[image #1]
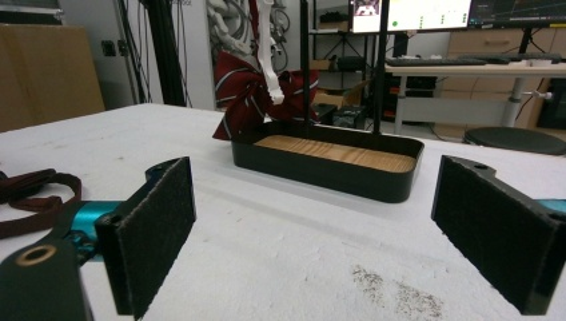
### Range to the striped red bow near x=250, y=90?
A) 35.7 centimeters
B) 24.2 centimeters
A

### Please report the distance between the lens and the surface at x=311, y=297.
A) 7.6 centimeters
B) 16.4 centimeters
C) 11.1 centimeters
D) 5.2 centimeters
B

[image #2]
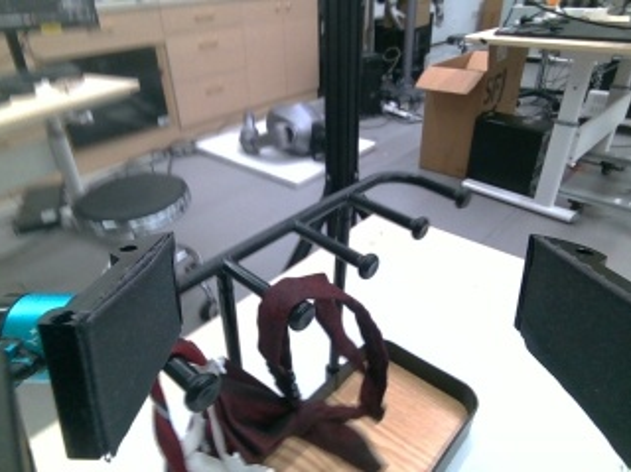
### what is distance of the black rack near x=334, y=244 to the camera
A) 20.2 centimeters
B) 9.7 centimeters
A

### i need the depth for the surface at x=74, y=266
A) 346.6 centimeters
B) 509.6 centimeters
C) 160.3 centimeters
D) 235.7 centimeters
C

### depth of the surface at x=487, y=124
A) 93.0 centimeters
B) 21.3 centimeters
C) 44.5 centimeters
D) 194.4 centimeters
D

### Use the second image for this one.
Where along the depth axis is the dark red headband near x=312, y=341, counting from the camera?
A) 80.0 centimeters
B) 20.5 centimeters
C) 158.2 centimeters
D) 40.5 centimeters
D

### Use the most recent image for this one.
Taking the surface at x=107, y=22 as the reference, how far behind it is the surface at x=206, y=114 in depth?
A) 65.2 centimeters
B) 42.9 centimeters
A

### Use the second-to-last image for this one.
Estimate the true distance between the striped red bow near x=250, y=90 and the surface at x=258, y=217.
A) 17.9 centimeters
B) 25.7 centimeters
A

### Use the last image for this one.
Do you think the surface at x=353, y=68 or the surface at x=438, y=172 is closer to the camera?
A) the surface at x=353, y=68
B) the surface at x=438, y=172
A

